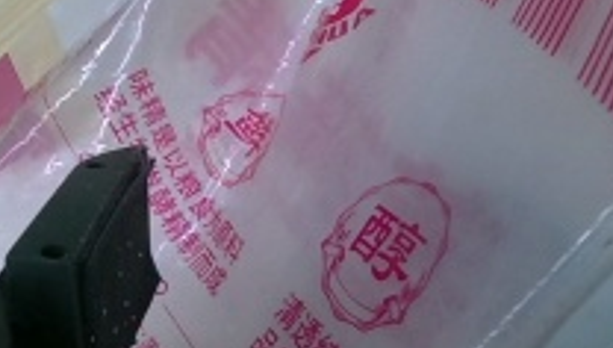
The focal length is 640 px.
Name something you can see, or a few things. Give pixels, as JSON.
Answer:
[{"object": "bag", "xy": [464, 140]}]

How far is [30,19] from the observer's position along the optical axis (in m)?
0.196

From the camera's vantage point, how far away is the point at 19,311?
0.072 meters

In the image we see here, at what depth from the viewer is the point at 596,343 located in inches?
2.59

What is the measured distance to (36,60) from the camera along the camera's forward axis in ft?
0.614

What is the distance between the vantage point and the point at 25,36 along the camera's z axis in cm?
19.4
